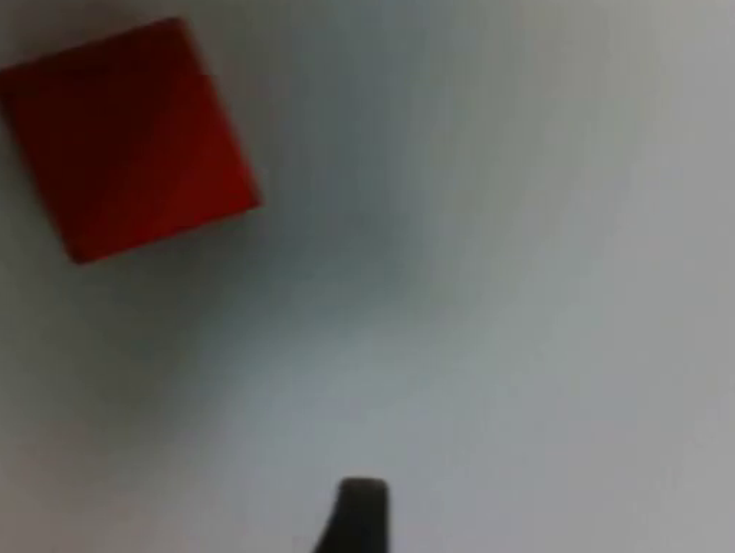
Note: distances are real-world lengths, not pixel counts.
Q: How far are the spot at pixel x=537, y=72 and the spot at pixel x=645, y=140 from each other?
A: 42 millimeters.
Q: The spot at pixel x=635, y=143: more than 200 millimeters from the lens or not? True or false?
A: True.
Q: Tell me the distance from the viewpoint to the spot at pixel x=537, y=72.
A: 286 millimeters.
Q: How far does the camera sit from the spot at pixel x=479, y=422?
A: 284 millimeters.
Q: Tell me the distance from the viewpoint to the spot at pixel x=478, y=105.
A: 283 millimeters.
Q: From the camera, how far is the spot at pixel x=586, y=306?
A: 290 millimeters.
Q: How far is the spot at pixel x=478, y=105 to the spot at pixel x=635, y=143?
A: 54 millimeters.
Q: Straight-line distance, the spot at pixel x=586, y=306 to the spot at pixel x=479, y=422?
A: 52 millimeters.
